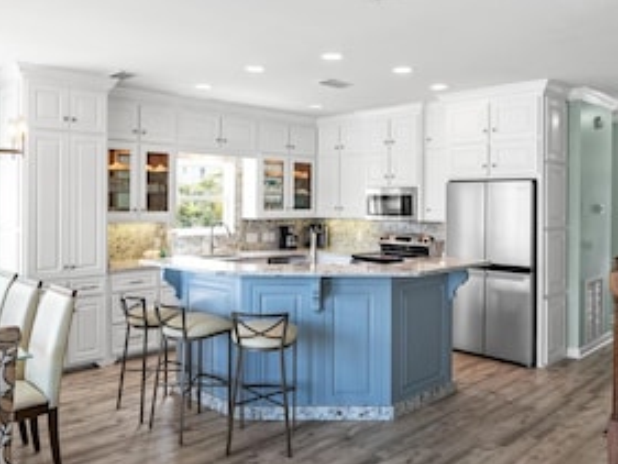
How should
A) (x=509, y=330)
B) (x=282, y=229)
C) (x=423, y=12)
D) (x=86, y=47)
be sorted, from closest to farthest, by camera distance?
(x=423, y=12), (x=86, y=47), (x=509, y=330), (x=282, y=229)

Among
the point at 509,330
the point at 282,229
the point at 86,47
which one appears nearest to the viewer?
the point at 86,47

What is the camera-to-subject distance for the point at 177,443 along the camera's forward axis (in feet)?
12.7

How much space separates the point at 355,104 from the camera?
678 cm

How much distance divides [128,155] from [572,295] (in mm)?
4785

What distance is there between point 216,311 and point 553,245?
338 cm

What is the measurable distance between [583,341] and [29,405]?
17.3 feet

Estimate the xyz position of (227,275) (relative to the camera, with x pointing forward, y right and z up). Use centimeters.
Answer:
(446, -62, -32)

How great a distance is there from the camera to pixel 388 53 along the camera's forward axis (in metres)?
4.44

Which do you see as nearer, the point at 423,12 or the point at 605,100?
the point at 423,12

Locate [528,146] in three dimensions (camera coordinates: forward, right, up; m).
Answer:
(5.61, 2.11, 0.84)

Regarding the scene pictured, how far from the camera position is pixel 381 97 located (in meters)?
6.34

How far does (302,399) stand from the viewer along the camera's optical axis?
433 cm

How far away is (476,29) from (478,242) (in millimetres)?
2738

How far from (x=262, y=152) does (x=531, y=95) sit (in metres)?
3.13

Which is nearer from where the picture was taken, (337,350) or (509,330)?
(337,350)

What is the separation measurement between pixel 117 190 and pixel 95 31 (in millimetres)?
2249

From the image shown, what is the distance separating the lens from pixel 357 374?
4.31 metres

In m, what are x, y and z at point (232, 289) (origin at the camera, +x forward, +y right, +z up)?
(4.42, -0.58, -0.42)

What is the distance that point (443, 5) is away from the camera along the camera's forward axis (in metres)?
3.33

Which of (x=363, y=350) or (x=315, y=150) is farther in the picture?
(x=315, y=150)

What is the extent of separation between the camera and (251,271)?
415cm

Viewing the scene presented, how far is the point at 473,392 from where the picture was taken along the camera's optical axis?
16.2ft
